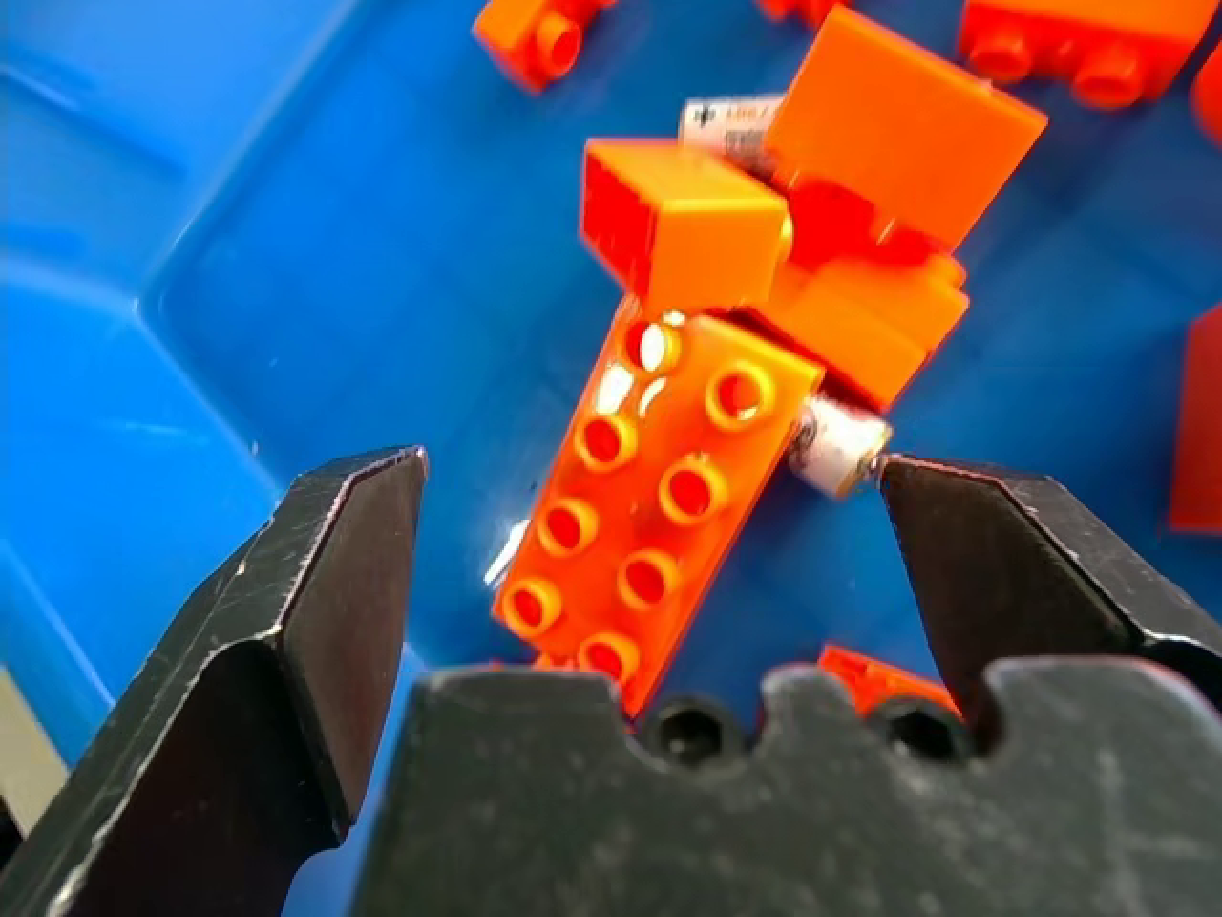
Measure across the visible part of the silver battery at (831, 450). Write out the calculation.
Physical size ≈ 1.4 cm
Opposite edges: (814, 486), (854, 407)
Size in pixels = √((854 - 814)² + (486 - 407)²) = 89 px
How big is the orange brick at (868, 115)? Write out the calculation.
Physical size ≈ 3.2 cm
Opposite edges: (796, 77), (1000, 186)
Size in pixels = √((1000 - 796)² + (186 - 77)²) = 231 px
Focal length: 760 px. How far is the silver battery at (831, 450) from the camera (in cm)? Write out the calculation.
Distance = focal length · physical size / size in pixels = 760 · 1.4 / 89 = 12.0 cm
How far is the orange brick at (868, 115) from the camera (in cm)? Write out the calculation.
Distance = focal length · physical size / size in pixels = 760 · 3.2 / 231 = 10.5 cm
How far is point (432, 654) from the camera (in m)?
0.156
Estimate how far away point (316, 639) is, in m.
0.064
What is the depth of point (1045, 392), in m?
0.121
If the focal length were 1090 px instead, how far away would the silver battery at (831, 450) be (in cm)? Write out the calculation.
Distance = focal length · physical size / size in pixels = 1090 · 1.4 / 89 = 17.1 cm
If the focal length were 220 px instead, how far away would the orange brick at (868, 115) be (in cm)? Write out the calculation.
Distance = focal length · physical size / size in pixels = 220 · 3.2 / 231 = 3.0 cm
